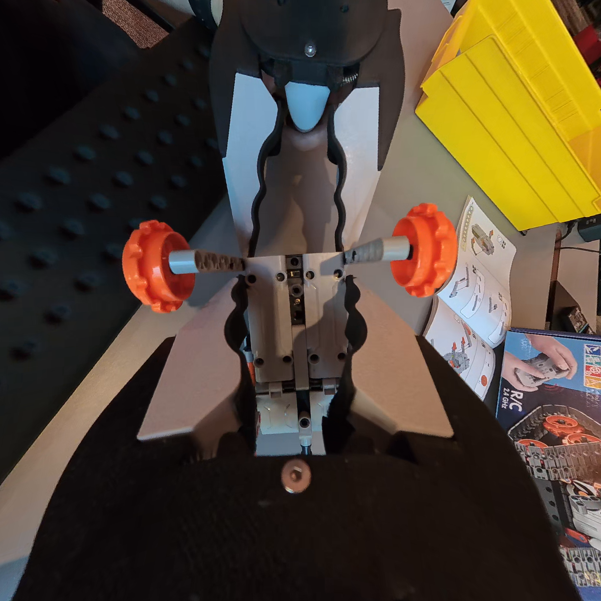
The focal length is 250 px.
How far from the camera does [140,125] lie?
0.172 m

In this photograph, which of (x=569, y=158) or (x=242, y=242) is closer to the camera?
(x=242, y=242)

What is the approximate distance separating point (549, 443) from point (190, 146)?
0.425m

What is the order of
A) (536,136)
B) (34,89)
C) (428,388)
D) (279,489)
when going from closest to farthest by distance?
(279,489), (428,388), (34,89), (536,136)

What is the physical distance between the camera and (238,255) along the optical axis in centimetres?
20.9

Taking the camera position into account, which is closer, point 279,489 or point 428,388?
point 279,489

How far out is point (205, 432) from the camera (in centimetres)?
6.4

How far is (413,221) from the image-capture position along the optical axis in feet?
0.325

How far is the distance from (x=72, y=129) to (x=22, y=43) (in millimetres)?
139

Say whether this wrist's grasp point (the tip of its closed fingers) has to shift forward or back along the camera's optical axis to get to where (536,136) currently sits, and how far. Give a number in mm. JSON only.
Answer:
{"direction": "forward", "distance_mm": 145}

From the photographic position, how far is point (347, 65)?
0.131 m

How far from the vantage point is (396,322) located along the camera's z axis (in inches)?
3.86

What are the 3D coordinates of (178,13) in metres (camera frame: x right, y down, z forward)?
(-0.144, -0.339, 0.299)

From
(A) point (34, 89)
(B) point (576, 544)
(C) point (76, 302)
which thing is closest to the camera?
(C) point (76, 302)

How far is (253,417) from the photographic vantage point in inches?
3.18

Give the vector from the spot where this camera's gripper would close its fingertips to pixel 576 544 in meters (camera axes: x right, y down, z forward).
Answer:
(0.237, 0.222, 0.062)

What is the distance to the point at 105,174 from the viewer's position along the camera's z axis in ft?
0.521

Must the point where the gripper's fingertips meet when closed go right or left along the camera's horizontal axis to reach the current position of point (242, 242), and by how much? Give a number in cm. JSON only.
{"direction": "left", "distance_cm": 3.5}

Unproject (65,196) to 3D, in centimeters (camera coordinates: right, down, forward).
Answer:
(-13.8, -6.1, 14.8)

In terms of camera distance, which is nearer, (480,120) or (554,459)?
(554,459)

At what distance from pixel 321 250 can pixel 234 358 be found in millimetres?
181

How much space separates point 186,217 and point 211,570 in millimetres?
183

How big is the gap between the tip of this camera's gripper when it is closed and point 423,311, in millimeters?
205

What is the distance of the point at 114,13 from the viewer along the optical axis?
2.781 ft

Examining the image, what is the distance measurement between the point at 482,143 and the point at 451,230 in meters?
0.353

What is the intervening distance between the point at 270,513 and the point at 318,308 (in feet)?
0.343

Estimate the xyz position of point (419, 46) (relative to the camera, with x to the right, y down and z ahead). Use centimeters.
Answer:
(17.7, -37.5, 37.3)
